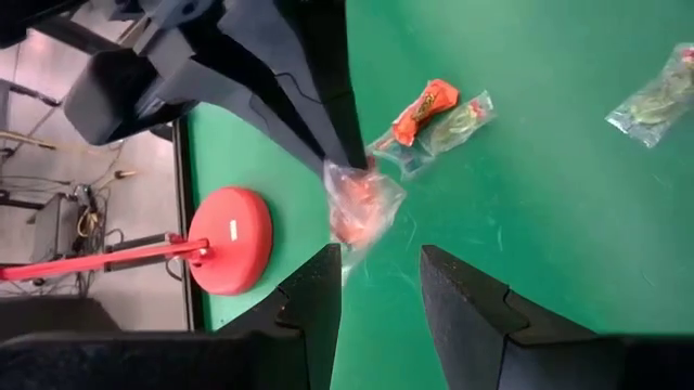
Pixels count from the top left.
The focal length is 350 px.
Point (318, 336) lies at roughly 2.7 inches from the camera.
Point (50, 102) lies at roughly 134.9 inches from the camera.
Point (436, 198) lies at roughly 13.5 inches from the camera.
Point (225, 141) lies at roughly 21.5 inches from the camera.
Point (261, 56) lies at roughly 4.8 inches from the camera.
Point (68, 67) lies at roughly 129.1 inches from the camera.
